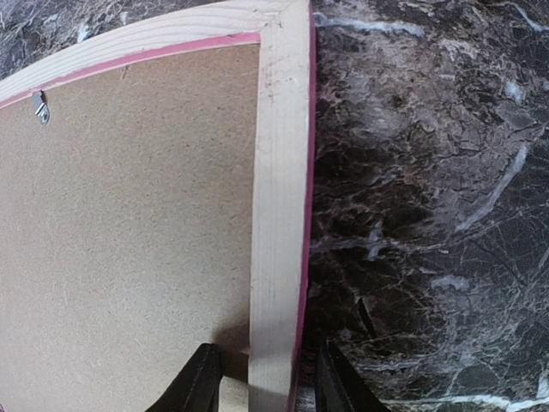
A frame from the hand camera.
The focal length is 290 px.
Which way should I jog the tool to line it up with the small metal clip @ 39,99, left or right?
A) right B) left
B
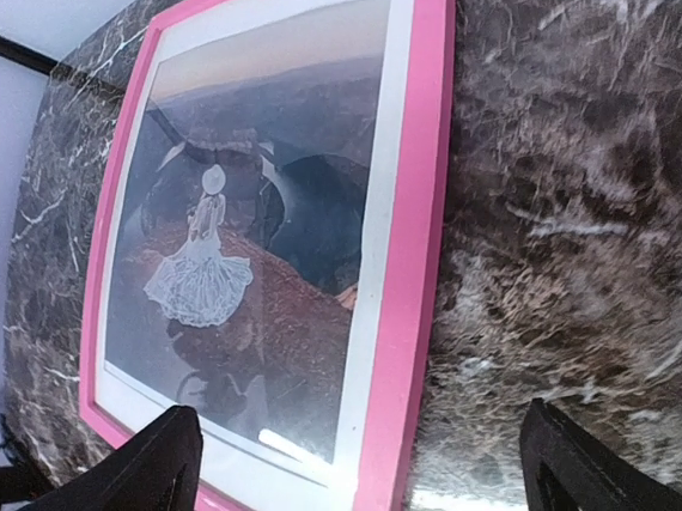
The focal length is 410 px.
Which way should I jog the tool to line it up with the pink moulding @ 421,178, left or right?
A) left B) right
B
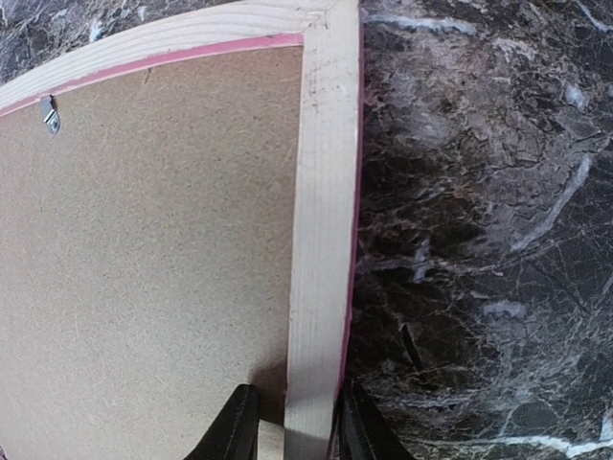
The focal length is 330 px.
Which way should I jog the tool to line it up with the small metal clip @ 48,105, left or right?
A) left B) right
A
